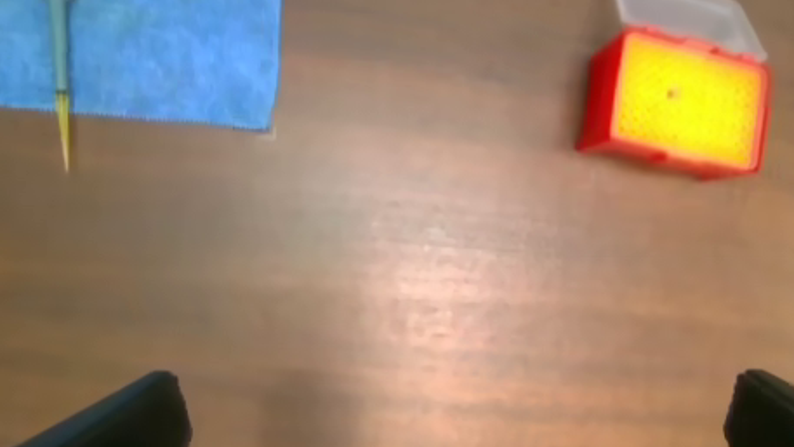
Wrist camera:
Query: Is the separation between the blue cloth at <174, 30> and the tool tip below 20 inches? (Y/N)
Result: Y.
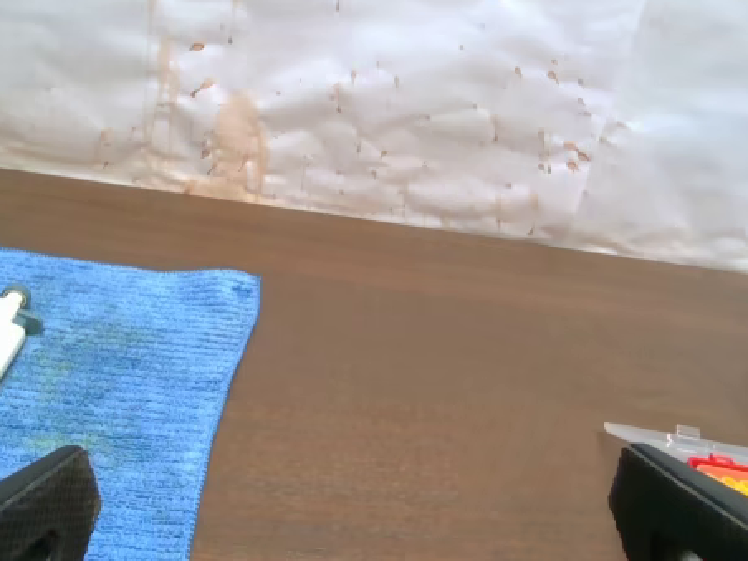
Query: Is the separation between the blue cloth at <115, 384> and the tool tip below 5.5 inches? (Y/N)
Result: N.
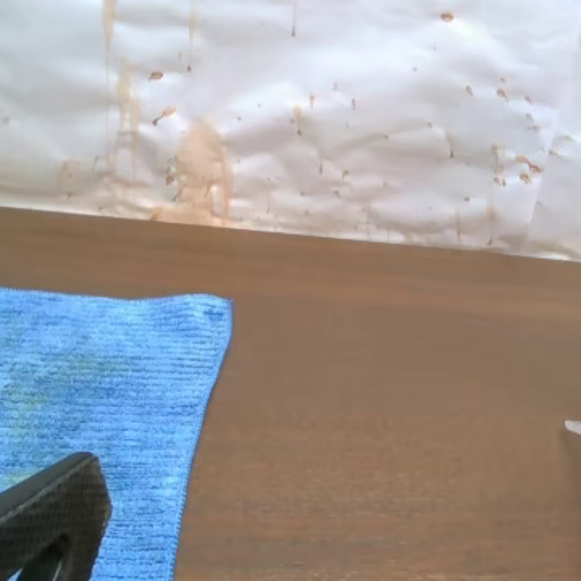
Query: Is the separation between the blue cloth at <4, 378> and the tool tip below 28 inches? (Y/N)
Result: Y.
